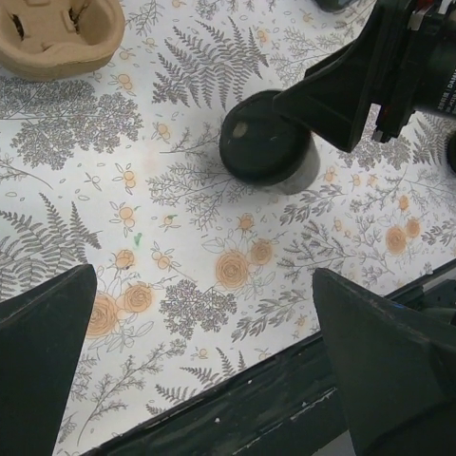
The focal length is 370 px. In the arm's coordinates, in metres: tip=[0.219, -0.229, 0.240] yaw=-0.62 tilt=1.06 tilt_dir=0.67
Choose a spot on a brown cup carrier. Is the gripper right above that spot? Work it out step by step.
Brown cup carrier: pixel (73, 35)
Where the gripper would land: (97, 275)
Offset right in the image ~ -0.036 m
Offset up in the image ~ 0.209 m
Image right, in the arm's axes = (cos(yaw), sin(yaw)) = (cos(-0.62), sin(-0.62)) = (0.814, -0.581)
Image up, in the arm's axes = (-sin(yaw), cos(yaw)) = (0.581, 0.814)
Move = offset right * image right + offset up * image up = -0.036 * (0.814, -0.581) + 0.209 * (0.581, 0.814) = (0.092, 0.191) m
New position = tip + move = (0.219, -0.229) + (0.092, 0.191) = (0.311, -0.038) m
Distance to move = sqrt(0.092**2 + 0.191**2) = 0.212 m
Lined up (within 0.02 m)? 0.212 >= 0.02, so no
